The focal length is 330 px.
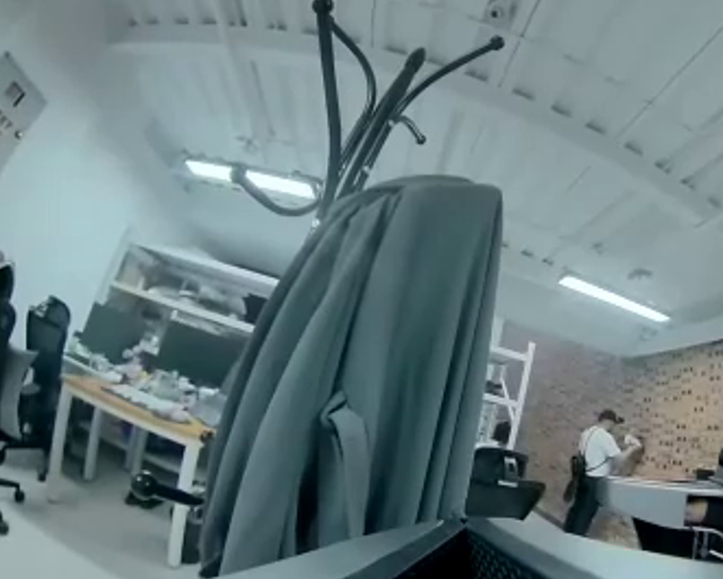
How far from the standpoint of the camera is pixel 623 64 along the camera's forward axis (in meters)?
1.130

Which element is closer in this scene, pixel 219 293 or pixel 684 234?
pixel 684 234

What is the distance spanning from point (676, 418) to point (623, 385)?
102.3cm

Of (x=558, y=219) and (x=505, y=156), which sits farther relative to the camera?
(x=558, y=219)

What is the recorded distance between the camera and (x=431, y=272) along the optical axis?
0.338m

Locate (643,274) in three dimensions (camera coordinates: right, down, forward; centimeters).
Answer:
(201.0, -19.1, 185.0)

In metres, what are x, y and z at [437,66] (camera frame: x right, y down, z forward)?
(0.351, -1.253, 1.681)

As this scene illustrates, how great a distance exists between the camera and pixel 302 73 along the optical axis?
6.888 feet

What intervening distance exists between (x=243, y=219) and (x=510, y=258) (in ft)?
9.883

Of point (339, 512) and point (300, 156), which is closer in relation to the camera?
point (339, 512)

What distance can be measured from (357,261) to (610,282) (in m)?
3.451

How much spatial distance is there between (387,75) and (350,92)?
19.60 inches

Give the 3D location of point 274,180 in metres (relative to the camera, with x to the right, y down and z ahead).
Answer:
(-0.675, -0.826, 2.579)

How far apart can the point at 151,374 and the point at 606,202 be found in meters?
3.455

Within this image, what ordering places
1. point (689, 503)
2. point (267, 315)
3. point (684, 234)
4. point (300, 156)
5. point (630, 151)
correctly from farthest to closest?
1. point (300, 156)
2. point (684, 234)
3. point (630, 151)
4. point (267, 315)
5. point (689, 503)

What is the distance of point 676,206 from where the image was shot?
55.95 inches

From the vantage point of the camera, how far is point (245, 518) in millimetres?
211

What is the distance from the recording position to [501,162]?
2119mm

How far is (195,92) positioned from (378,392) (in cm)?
318.4

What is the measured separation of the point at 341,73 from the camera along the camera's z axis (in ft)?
5.898

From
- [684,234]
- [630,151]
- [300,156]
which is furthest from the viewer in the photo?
[300,156]

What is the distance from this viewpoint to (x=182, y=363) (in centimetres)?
238.1

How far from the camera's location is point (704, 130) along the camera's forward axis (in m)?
1.094
